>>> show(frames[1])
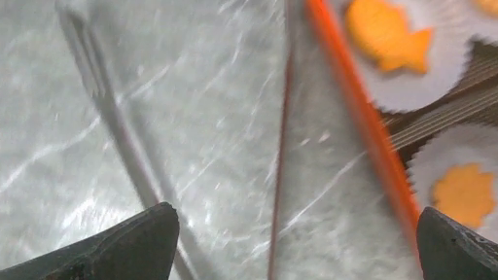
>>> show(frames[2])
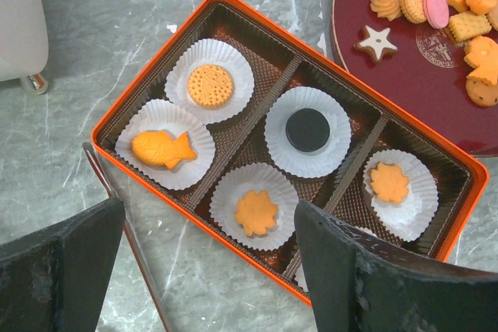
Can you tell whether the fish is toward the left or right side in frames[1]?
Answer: right
